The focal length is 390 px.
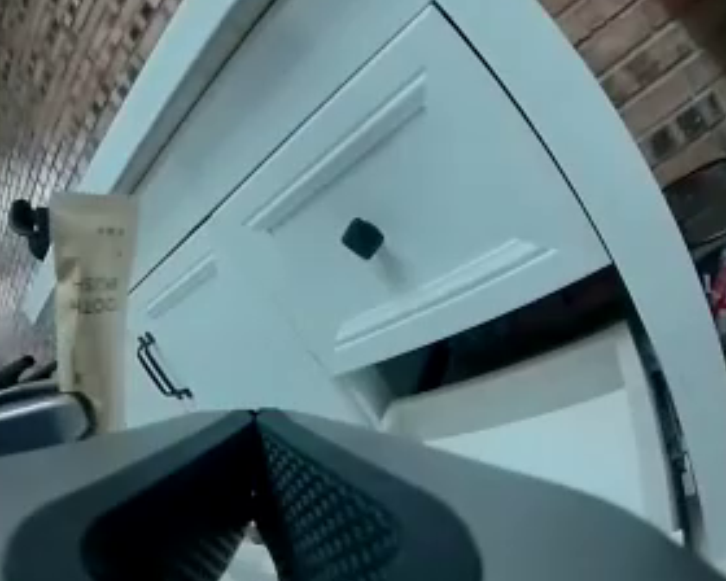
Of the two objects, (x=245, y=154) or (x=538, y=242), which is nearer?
(x=538, y=242)

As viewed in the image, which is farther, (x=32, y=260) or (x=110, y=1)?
(x=32, y=260)

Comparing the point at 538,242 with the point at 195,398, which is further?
the point at 195,398

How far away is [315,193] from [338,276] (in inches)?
3.17

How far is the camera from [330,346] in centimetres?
40.8

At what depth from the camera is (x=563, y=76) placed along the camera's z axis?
22.6 cm

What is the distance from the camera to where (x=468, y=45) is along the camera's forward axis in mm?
235

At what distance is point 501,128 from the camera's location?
0.256 metres

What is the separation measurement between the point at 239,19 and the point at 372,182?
0.172m

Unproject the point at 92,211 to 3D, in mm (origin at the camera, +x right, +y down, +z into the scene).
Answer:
(-130, -36, 156)

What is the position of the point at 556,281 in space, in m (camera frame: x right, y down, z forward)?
(0.144, -0.004, 0.293)

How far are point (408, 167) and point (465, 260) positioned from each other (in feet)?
0.280

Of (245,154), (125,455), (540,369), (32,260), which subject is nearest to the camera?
(125,455)

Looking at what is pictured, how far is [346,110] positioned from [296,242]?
0.133 metres

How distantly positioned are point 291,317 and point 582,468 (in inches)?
11.88

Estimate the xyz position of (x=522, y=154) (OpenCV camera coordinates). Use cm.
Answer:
(11.2, -8.9, 26.0)

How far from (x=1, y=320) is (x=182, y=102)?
3.412 meters

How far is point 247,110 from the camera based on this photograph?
0.311 metres

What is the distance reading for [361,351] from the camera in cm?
39.1

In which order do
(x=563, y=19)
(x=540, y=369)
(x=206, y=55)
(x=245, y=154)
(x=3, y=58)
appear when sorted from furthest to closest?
(x=3, y=58), (x=563, y=19), (x=540, y=369), (x=245, y=154), (x=206, y=55)

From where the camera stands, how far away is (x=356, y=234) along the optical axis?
323 mm

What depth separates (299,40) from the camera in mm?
266

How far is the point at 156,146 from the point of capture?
356 millimetres
